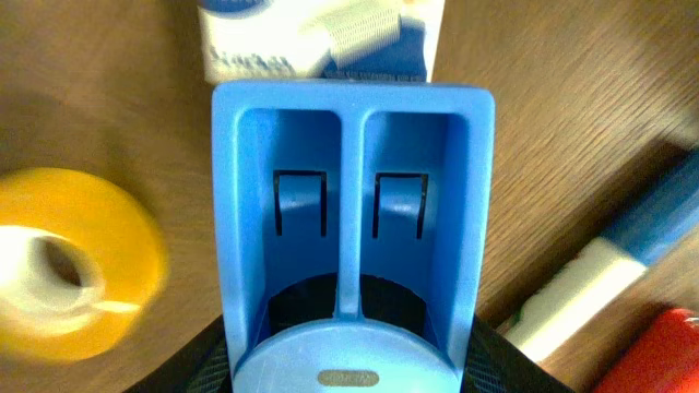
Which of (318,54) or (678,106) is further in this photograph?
(678,106)

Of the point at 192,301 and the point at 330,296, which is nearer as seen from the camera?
the point at 330,296

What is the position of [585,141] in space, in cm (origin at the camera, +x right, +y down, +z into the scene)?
(7.0, -1.7, 10.4)

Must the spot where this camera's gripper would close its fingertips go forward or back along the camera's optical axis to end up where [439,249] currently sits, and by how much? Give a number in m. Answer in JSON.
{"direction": "back", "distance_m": 0.019}

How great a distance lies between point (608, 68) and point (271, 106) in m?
0.094

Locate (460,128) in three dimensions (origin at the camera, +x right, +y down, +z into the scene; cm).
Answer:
(2.0, -1.2, 6.4)

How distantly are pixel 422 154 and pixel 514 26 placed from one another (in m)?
0.049

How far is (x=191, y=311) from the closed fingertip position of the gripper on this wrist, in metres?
0.061

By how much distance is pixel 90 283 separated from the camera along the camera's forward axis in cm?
9.8

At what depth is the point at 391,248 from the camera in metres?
0.080

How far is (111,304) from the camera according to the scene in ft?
0.327

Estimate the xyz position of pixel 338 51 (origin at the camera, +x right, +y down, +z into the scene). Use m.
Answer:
(-0.003, -0.032, 0.078)

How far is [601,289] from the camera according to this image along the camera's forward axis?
104mm

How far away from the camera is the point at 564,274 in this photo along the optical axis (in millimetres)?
109

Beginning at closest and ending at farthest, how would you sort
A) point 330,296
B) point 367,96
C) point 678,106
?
1. point 367,96
2. point 330,296
3. point 678,106

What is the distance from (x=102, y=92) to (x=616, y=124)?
145 mm

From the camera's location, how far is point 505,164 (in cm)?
10.6

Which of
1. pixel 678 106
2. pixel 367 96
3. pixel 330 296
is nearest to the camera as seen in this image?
pixel 367 96

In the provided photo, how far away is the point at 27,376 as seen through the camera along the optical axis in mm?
133

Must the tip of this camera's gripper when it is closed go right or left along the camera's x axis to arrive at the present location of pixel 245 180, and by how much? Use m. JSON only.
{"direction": "left", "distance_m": 0.019}

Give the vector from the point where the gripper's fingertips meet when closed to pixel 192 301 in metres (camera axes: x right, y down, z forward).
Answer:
(-0.053, 0.002, 0.027)

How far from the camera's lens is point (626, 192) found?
0.109m

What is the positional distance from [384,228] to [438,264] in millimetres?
14

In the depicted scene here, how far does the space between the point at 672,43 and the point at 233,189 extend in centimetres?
11.9

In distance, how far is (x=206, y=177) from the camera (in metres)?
0.105

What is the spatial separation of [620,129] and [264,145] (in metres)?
0.101
